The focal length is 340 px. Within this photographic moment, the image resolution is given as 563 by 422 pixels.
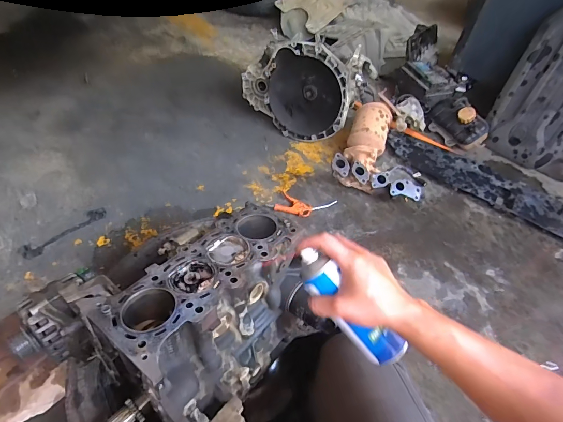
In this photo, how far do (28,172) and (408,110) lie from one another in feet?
4.686

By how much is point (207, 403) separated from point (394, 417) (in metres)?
0.292

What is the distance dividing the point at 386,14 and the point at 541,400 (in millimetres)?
2618

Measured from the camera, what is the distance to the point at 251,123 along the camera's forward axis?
57.13 inches

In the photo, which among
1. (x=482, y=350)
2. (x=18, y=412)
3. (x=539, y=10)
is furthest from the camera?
(x=539, y=10)

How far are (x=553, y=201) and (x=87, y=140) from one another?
177.1 cm

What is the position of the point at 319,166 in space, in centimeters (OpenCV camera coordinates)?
(14.5, -17.3, 130.9)

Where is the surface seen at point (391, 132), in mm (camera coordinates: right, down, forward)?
(470, -337, 1450)

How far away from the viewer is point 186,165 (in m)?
1.241

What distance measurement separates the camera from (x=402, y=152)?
137.0 cm

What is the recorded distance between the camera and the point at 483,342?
37.2 cm

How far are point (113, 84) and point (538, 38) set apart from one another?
68.76 inches

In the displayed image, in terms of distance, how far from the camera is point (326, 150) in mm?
1378

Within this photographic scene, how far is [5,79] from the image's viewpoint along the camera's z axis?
1.566 metres

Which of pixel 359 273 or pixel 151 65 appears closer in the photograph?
pixel 359 273

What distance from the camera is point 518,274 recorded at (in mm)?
1063

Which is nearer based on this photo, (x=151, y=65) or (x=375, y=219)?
(x=375, y=219)

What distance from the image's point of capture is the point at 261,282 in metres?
0.613

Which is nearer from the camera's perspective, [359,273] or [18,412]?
[359,273]

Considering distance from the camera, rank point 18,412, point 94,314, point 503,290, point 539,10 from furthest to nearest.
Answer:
point 539,10, point 503,290, point 18,412, point 94,314

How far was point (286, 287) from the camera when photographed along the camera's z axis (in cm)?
65.7

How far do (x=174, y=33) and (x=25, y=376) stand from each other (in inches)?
72.96

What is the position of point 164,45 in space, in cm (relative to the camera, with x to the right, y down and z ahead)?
(-64.7, -91.9, 188.1)
